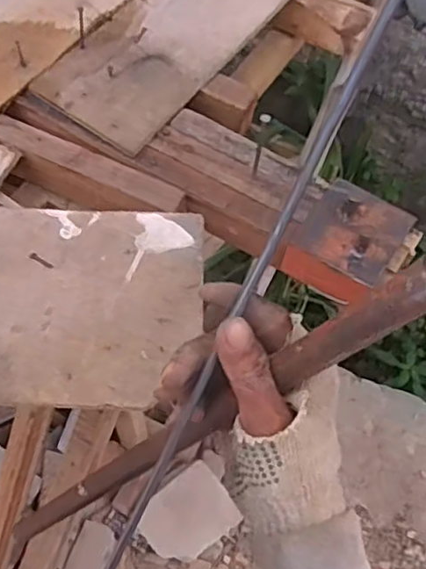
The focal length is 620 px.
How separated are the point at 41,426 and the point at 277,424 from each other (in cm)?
69.7

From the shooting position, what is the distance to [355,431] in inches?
59.89

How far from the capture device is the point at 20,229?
586mm

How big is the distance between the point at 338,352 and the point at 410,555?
1307mm

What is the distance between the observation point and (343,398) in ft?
5.141

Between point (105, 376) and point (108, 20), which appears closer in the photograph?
point (105, 376)

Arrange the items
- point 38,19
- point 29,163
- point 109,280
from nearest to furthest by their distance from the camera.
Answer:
point 109,280, point 29,163, point 38,19

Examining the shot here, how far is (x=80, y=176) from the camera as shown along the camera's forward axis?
0.635 m

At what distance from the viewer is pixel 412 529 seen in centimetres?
143.5

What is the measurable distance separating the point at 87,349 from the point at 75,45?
0.375 meters

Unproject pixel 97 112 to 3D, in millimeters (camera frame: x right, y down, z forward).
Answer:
(-124, -182, 663)

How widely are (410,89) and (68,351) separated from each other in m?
1.445

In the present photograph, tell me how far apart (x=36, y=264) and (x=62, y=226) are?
4.8 cm

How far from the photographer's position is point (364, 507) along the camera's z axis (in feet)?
4.705

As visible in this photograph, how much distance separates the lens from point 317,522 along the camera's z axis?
33.5 centimetres

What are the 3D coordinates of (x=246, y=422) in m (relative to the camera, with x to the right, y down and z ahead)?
(0.017, 0.074, 0.328)

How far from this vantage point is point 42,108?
0.667 m

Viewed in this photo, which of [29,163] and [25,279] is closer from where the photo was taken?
[25,279]

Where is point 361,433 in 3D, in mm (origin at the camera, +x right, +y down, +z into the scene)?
(362, 368, 1527)

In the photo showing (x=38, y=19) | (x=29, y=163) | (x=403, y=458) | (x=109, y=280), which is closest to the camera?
(x=109, y=280)

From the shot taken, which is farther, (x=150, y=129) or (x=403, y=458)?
(x=403, y=458)

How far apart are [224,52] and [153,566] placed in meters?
1.069
